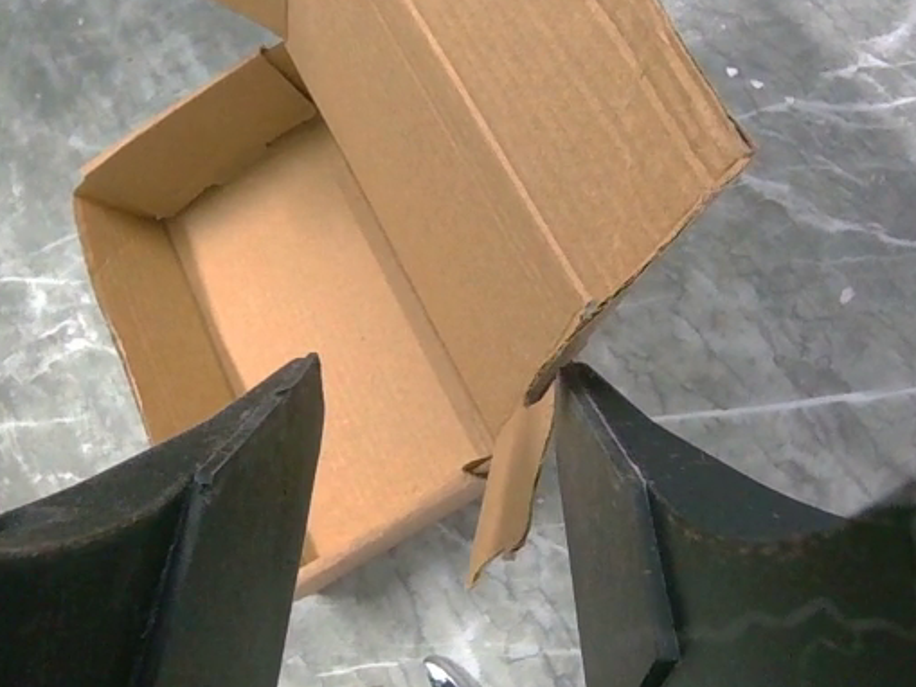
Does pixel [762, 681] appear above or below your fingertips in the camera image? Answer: Below.
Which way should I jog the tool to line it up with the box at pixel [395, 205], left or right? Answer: Left.
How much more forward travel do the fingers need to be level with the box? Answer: 3.8 in.
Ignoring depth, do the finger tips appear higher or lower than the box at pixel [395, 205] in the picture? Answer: Lower.
